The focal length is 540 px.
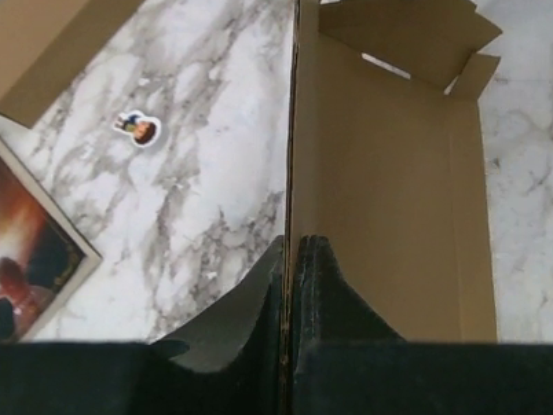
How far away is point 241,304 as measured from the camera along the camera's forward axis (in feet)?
0.317

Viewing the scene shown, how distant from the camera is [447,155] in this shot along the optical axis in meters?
0.367

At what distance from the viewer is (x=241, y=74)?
19.53 inches

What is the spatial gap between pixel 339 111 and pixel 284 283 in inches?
9.07

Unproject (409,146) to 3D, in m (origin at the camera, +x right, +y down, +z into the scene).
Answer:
(0.087, -0.040, 0.347)

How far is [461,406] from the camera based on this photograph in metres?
0.031

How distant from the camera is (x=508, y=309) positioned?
0.379 meters

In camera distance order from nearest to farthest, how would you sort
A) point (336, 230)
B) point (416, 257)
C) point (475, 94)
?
point (336, 230)
point (416, 257)
point (475, 94)

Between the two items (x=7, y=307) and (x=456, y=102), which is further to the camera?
(x=7, y=307)

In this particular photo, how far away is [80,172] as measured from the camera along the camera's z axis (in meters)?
0.525

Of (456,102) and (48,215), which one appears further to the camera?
(48,215)

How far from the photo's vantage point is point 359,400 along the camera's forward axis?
0.104ft

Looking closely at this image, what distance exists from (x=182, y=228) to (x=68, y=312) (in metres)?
0.125

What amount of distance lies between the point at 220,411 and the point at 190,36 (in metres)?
0.516

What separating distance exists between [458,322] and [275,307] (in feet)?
0.880

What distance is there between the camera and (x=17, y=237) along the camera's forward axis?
0.511 m

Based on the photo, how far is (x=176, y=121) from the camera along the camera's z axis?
50.5 centimetres

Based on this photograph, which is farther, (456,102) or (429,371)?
(456,102)

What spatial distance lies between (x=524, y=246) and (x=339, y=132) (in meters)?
0.176

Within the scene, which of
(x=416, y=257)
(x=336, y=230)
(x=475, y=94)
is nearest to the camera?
(x=336, y=230)

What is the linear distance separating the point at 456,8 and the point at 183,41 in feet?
0.932

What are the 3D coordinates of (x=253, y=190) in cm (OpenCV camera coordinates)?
(-1.9, -1.5, 46.4)

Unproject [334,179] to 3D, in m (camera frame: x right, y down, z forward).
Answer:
(0.034, -0.016, 0.307)
